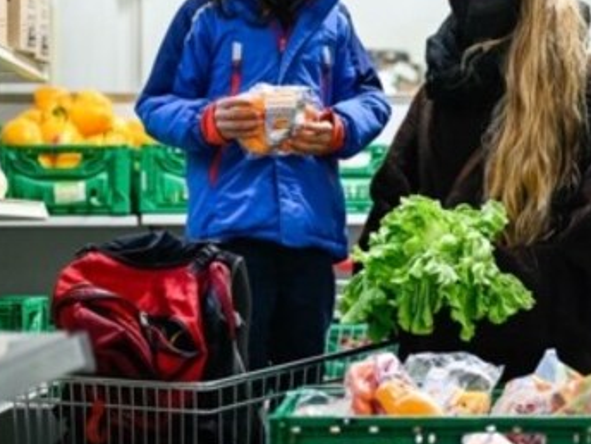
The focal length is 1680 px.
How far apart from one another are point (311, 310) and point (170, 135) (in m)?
0.51

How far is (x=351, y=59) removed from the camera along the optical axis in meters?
3.98

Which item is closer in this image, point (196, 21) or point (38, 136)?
point (196, 21)

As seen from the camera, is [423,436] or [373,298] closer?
[423,436]

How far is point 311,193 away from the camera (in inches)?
150

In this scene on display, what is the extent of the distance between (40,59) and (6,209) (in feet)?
5.37

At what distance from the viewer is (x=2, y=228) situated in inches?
250

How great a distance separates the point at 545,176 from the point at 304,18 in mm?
711

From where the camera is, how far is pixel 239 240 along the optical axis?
12.5 ft

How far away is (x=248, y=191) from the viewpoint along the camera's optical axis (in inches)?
149

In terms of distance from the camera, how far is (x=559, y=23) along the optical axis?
3.62 metres

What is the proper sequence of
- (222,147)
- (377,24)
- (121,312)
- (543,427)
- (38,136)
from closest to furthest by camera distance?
(543,427) → (121,312) → (222,147) → (38,136) → (377,24)

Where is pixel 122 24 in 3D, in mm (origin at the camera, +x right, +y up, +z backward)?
(-801, 916, -7871)

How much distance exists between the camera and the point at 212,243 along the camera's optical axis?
3531 millimetres

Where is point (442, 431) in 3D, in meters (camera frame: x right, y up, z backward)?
(0.22, -0.32, -2.54)

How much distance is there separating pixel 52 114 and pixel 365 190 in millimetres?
1172

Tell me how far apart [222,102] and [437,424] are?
1305 mm

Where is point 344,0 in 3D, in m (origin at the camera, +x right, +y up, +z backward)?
(0.22, 1.01, -7.68)

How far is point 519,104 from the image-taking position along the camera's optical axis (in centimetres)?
356

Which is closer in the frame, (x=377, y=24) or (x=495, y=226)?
(x=495, y=226)

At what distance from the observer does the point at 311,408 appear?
106 inches

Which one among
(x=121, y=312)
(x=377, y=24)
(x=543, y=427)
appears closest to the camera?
(x=543, y=427)

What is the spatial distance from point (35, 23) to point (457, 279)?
11.6 ft
